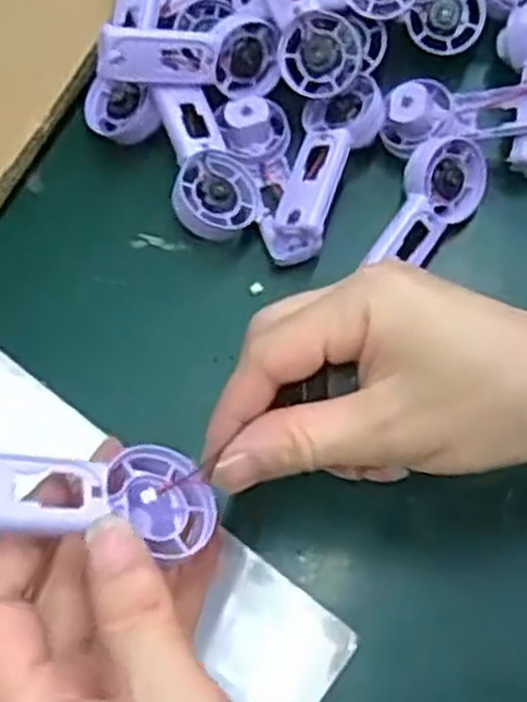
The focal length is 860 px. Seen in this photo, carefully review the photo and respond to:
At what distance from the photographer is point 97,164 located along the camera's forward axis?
1.427 ft

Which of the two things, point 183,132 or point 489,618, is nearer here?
point 489,618

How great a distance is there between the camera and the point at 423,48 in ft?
1.435

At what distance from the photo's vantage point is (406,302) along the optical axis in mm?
266

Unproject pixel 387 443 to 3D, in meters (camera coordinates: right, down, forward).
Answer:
(0.039, 0.029, 0.268)

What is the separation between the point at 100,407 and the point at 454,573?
0.170 meters

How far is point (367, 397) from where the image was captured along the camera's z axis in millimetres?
269

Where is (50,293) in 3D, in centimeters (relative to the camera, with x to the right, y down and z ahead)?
(-10.1, -2.8, 41.4)

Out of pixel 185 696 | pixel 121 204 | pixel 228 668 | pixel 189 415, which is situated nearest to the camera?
pixel 185 696

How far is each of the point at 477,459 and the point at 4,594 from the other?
14.7cm

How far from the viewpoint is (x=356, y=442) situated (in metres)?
0.270

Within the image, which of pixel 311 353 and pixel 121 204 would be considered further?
pixel 121 204

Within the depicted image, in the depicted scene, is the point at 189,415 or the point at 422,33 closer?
the point at 189,415

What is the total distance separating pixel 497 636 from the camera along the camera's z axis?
1.135 ft

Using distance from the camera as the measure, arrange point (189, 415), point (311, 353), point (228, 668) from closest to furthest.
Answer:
point (311, 353)
point (228, 668)
point (189, 415)

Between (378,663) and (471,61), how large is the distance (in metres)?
0.299

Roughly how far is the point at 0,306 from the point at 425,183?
20.8 cm

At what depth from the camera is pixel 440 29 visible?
0.433 metres

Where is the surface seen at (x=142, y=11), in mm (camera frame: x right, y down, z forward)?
(-61, -171, 429)

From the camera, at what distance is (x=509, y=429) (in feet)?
0.860

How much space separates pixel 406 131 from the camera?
0.417m

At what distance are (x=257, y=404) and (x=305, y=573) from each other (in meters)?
0.108

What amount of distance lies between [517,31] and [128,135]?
0.202 m
